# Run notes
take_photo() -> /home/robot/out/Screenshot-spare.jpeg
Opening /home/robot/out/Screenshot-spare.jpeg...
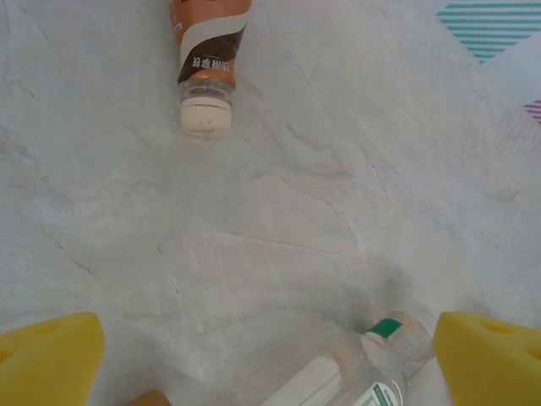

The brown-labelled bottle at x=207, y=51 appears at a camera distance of 20.0 centimetres.
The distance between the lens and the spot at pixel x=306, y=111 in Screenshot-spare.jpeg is 27.2 centimetres.
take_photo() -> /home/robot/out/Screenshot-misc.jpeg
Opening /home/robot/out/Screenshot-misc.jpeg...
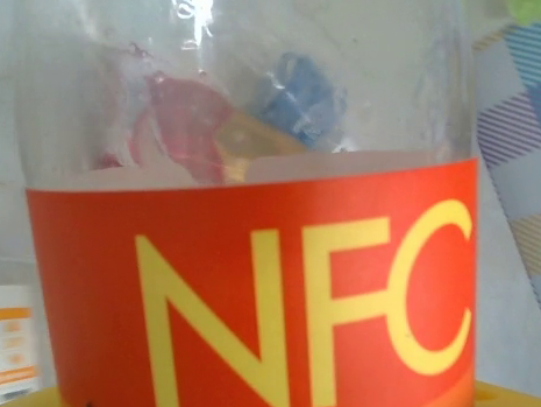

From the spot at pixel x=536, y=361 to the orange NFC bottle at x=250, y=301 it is 65.9 centimetres.
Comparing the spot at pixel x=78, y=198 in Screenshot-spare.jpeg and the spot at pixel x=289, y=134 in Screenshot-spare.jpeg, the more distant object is the spot at pixel x=289, y=134 in Screenshot-spare.jpeg.
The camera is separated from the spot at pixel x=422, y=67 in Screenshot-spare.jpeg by 34.4 centimetres.
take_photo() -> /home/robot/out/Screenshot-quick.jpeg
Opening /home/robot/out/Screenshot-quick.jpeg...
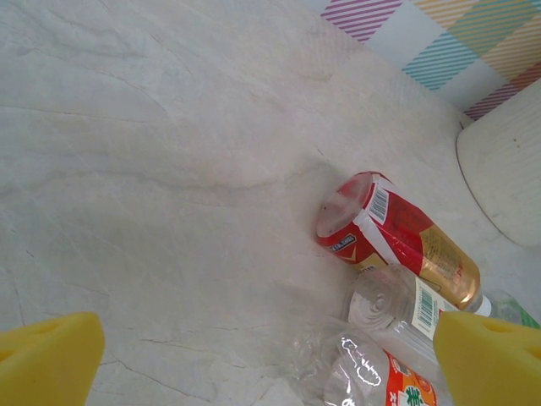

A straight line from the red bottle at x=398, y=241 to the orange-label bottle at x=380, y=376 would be 9.9 centimetres long.
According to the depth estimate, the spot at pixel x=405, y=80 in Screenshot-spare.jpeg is 32.9 centimetres from the camera.
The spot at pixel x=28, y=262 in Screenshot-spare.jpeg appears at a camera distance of 17.8 centimetres.
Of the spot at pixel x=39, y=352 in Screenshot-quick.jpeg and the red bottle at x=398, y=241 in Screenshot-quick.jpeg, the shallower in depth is the spot at pixel x=39, y=352 in Screenshot-quick.jpeg.
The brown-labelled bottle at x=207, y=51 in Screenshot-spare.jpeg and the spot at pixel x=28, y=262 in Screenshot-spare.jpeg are 15.7 centimetres apart.
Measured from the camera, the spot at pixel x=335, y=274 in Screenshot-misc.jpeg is 4.7 centimetres away.
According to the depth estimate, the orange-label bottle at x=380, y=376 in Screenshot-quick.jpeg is 19.9 centimetres from the camera.
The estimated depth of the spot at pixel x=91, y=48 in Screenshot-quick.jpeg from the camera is 25.3 centimetres.
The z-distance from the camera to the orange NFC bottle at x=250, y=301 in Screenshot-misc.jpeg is 4.6 centimetres.
